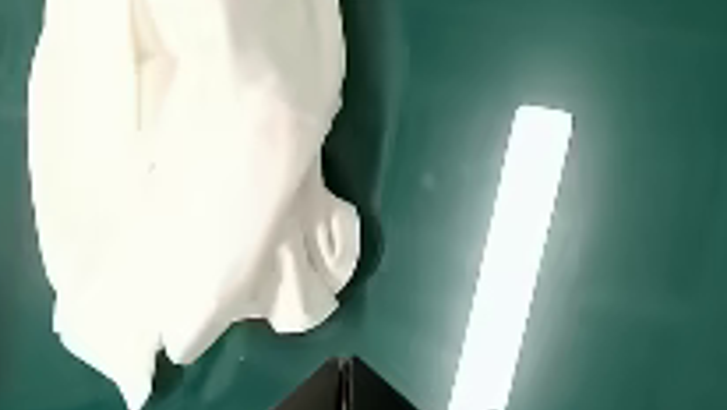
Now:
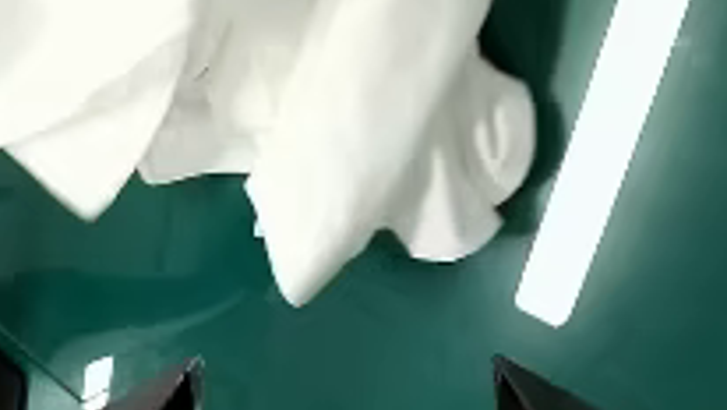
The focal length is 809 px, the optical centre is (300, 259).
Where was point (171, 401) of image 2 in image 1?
on the gripper
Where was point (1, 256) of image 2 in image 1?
out of view
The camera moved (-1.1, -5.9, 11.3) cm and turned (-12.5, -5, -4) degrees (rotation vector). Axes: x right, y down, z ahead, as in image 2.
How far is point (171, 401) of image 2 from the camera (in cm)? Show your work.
In image 1: it moves with the camera, so can't triangulate
Depth by eye ≈ 14.7 cm
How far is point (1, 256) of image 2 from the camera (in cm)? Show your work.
In image 1: out of view, so can't triangulate
Depth by eye ≈ 58.4 cm
